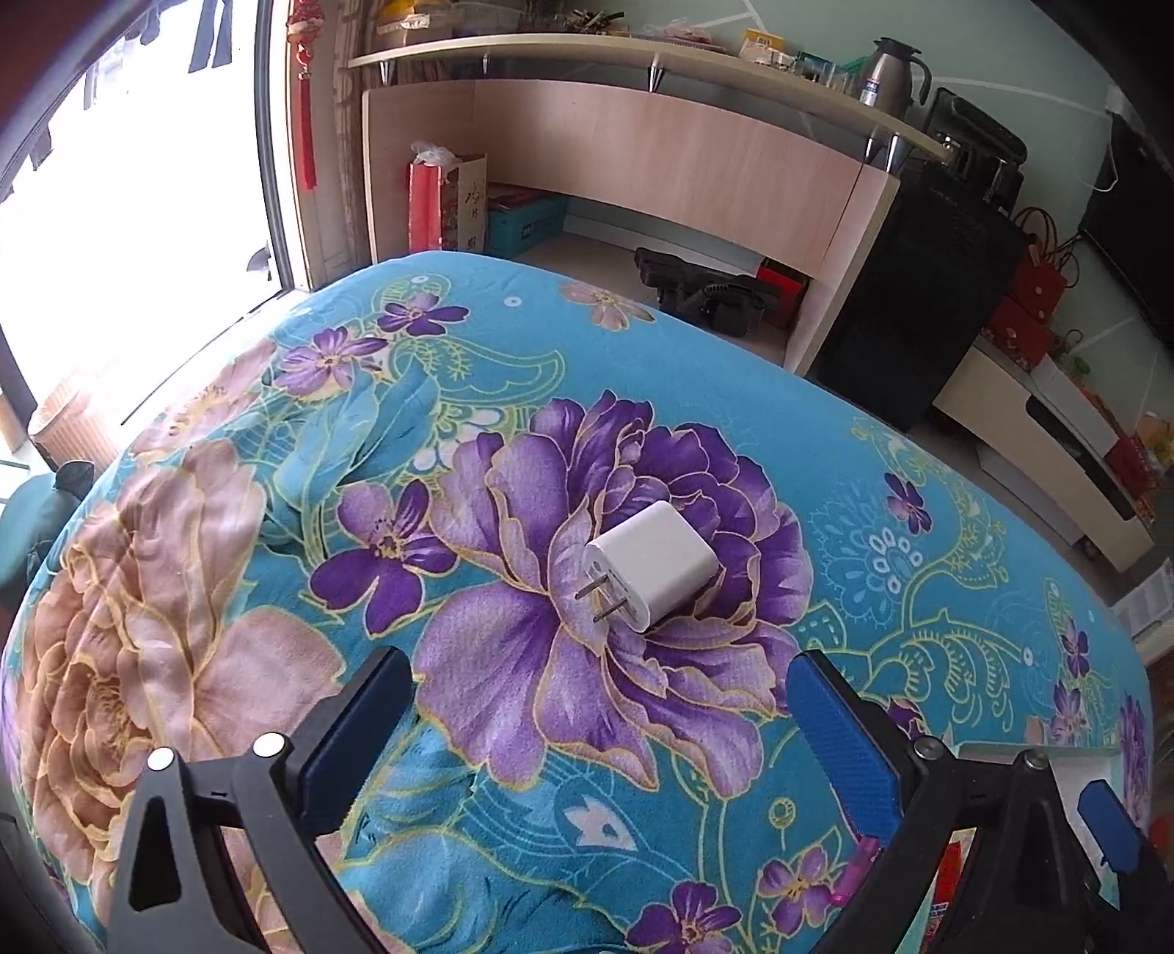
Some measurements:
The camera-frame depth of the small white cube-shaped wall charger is 18.1 cm.
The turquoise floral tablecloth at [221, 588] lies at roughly 15.3 cm from the camera.
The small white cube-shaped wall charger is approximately 5.6 cm in width.
